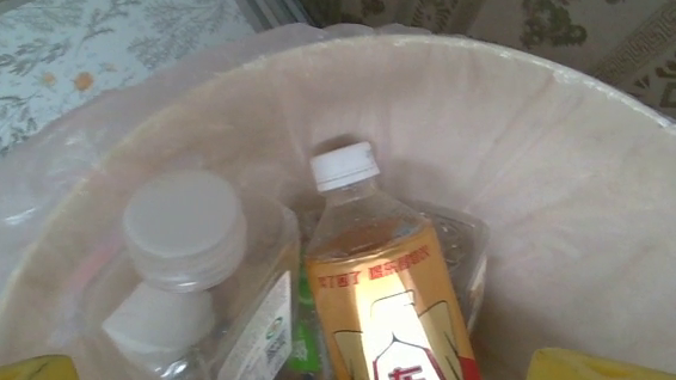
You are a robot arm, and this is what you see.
Would a straight approach by the gripper miss the white cap at (337,169) by more than 4 centimeters? Yes or no? -> No
Is it true that advancing the gripper 6.3 centimeters would make its fingertips undershoot the white cap at (337,169)? Yes or no? -> Yes
